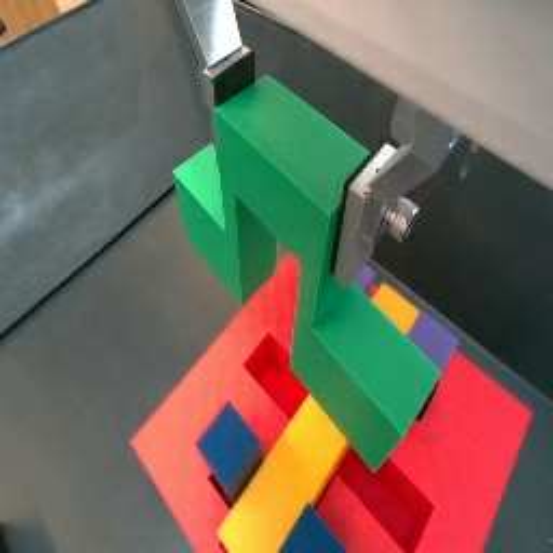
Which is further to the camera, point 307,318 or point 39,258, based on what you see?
point 39,258

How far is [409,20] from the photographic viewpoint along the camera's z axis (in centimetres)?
6.4

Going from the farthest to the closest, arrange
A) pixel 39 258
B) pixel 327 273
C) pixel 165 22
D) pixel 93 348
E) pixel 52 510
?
pixel 165 22 → pixel 39 258 → pixel 93 348 → pixel 52 510 → pixel 327 273

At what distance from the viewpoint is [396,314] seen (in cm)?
28.3

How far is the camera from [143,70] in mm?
472

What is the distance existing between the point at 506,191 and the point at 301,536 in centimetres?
26.4

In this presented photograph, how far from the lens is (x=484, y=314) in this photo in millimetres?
336

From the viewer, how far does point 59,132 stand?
1.379ft

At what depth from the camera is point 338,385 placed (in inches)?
6.32

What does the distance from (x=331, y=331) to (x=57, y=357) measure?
1.136 feet

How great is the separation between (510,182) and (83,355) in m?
0.438

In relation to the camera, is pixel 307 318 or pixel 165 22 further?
pixel 165 22

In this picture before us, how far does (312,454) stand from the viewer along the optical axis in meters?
0.235

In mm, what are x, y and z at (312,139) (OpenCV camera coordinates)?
(16, -40, 132)

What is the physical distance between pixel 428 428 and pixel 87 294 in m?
0.386

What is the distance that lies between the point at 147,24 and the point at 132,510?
1.530ft

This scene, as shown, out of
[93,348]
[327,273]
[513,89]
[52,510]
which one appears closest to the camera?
[513,89]

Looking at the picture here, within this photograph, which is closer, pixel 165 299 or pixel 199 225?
pixel 199 225

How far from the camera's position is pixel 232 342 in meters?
0.311

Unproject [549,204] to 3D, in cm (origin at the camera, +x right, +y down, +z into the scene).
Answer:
(22.0, -4.3, 26.4)

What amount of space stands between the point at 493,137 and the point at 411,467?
0.785 feet

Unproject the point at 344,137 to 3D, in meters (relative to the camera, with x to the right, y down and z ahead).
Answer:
(0.029, -0.041, 0.131)

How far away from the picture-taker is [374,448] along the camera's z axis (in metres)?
0.157
